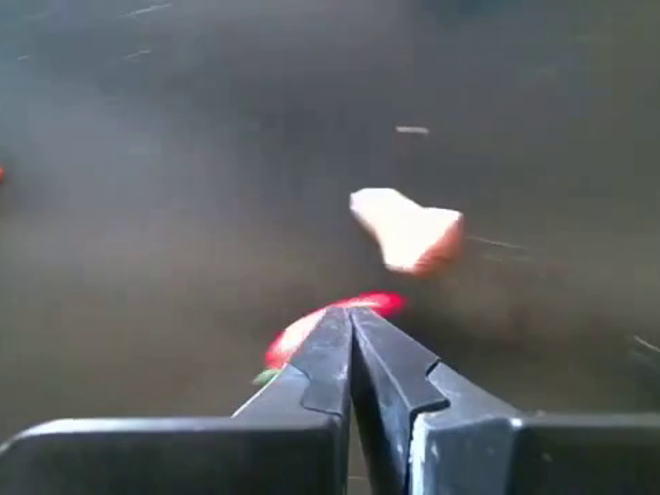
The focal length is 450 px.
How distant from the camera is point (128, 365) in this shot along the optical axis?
7.77 inches

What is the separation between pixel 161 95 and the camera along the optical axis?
201 mm

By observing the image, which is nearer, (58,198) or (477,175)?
(477,175)

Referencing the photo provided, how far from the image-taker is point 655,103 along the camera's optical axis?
0.172 metres

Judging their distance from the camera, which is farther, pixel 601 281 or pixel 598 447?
pixel 601 281

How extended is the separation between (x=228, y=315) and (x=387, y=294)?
6.8 cm

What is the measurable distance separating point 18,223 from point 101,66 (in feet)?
0.280

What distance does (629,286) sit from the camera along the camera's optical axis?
0.171m

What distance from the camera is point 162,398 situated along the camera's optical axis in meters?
0.194

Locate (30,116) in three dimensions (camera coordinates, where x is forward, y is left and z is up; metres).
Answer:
(0.210, 0.146, 0.064)

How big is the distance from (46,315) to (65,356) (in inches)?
0.86

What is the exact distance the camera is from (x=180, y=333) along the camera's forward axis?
0.639 feet

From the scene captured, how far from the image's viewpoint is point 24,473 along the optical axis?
0.033 meters

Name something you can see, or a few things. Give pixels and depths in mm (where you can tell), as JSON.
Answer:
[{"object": "chili", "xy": [296, 334]}, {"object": "bulb", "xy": [406, 226], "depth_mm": 173}]

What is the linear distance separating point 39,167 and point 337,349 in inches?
7.85

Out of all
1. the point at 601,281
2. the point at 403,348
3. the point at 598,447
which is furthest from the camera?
the point at 601,281

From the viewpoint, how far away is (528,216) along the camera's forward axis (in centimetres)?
17.7

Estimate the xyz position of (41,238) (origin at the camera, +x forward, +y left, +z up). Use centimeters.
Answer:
(20.6, 13.8, 0.4)
